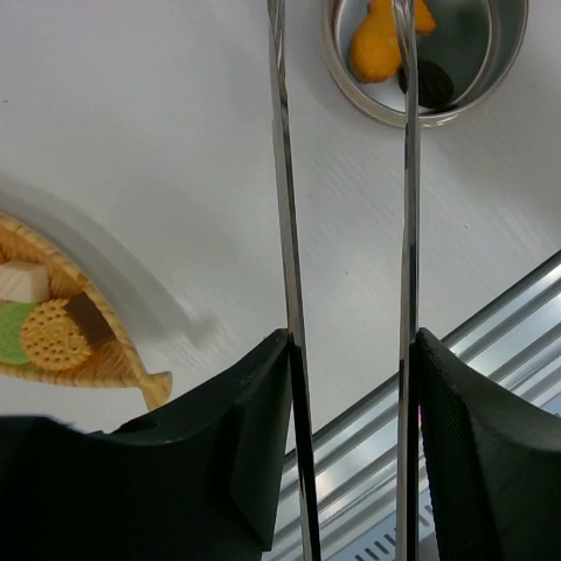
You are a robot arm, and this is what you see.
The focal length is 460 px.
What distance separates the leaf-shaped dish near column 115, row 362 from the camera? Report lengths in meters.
about 0.312 m
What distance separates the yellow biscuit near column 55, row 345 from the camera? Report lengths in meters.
about 0.305 m
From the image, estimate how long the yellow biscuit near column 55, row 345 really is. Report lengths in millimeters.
about 48 mm
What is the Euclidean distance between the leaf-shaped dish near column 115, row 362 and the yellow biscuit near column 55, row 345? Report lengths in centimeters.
about 4.0 cm
